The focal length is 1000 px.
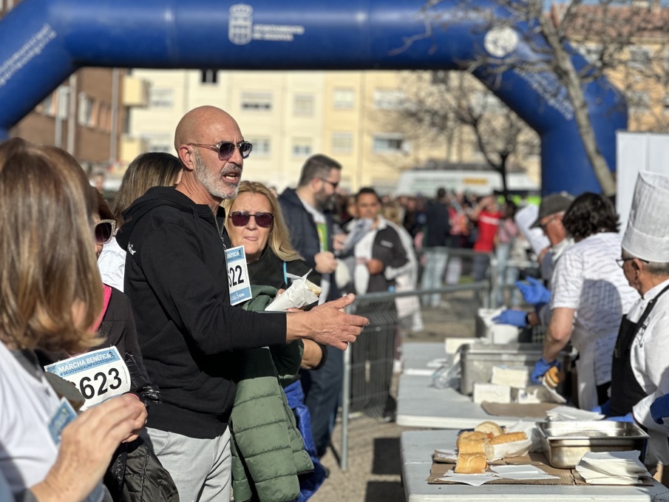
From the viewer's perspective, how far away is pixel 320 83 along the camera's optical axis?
58.1 meters

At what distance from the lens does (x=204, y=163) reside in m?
3.62

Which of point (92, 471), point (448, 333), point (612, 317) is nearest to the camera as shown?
point (92, 471)

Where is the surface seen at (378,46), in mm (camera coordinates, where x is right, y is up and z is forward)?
(513, 2359, 11510)

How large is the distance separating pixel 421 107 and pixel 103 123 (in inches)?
590

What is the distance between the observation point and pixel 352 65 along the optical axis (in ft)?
39.2

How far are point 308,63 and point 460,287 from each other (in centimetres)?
381

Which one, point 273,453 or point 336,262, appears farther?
point 336,262

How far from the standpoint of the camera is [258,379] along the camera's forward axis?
359 centimetres

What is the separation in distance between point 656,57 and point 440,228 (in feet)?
35.3

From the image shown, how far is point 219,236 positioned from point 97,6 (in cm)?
918

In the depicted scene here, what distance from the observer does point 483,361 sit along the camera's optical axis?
5.43 metres

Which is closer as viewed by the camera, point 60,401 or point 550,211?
point 60,401

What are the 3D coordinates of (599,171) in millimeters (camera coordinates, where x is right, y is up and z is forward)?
(2655, 792, 9909)

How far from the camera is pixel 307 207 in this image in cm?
753

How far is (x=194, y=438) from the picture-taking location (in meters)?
3.39

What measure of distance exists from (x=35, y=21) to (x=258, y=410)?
9622 millimetres

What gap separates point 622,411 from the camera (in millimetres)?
4294

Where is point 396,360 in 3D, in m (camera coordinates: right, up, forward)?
(0.54, -0.95, 8.67)

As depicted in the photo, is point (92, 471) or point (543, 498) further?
point (543, 498)

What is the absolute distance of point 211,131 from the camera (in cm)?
360

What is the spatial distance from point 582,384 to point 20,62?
29.4 feet

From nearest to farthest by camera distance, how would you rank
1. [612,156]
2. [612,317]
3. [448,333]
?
[612,317] < [612,156] < [448,333]
